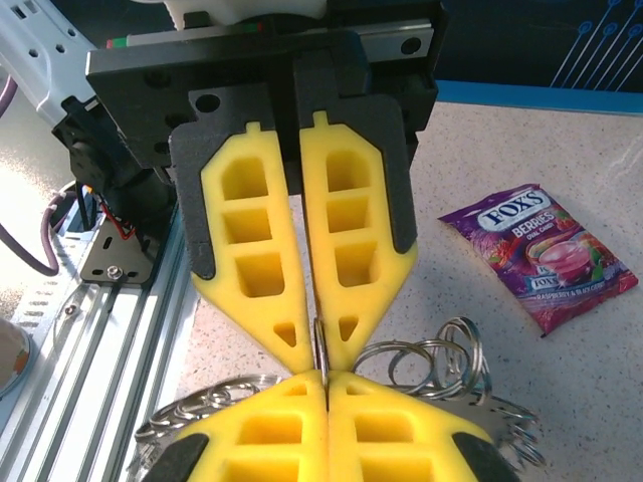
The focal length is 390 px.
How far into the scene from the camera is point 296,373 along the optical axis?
92 millimetres

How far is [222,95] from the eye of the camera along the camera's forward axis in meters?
0.10

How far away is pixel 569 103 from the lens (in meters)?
0.62

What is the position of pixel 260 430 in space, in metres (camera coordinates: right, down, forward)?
(-0.012, 0.034, 0.072)

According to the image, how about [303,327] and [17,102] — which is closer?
[303,327]

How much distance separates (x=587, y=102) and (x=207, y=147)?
0.72 m

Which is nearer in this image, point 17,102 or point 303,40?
point 303,40

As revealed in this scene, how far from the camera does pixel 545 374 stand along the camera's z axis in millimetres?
360

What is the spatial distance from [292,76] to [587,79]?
2.369 feet

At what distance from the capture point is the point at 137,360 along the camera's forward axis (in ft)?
1.14

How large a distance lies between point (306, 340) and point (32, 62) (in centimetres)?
32.6

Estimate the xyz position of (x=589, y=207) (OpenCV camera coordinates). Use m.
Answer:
(0.330, -0.047, 0.482)

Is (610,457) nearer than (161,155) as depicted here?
No

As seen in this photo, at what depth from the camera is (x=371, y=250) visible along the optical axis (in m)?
0.10

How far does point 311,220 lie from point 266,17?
0.06 m

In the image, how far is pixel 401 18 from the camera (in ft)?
0.38

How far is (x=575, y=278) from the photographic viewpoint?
0.39 meters

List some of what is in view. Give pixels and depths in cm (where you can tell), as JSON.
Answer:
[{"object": "purple candy bag", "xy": [543, 252], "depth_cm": 40.4}, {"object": "keyring", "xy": [318, 344]}]
